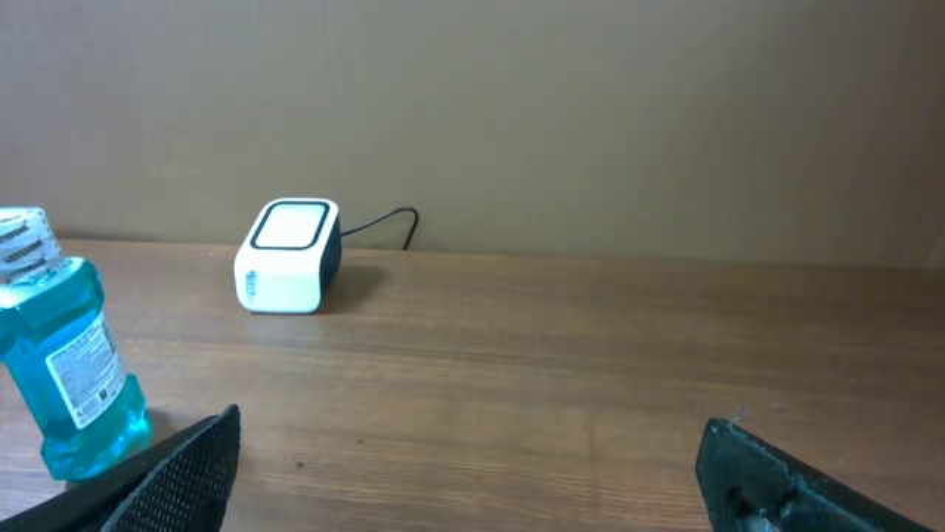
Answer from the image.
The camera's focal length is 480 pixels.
Input: Check whether the white scanner lies right of the TCP. Return a boolean.
Output: False
Input: Check whether the blue bottle lies right of the TCP. Return a boolean.
Output: False
Input: How far is the white scanner beyond where the jaws currently end, along the gripper axis? Answer in a sentence.
Output: In the gripper's forward direction, the gap from the tips to the white scanner measures 37.0 cm.
